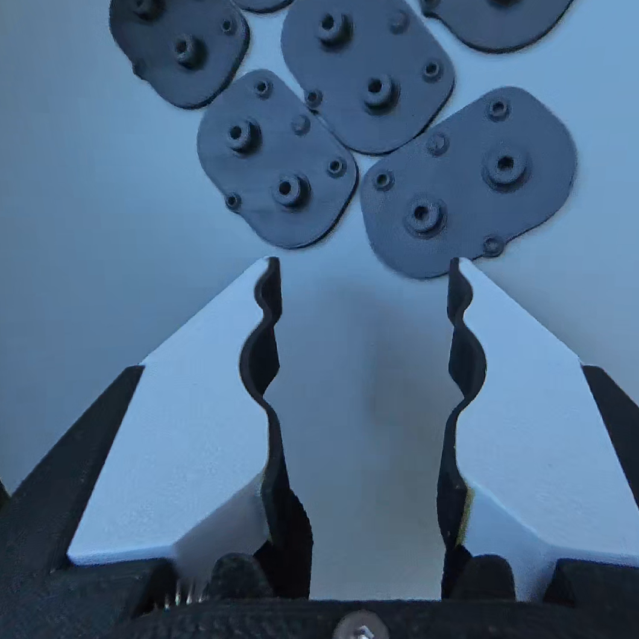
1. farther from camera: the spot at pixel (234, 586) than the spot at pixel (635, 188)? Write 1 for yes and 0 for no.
0
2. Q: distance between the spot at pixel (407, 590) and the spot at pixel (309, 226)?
13.4 centimeters
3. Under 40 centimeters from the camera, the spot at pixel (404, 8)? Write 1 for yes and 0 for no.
1
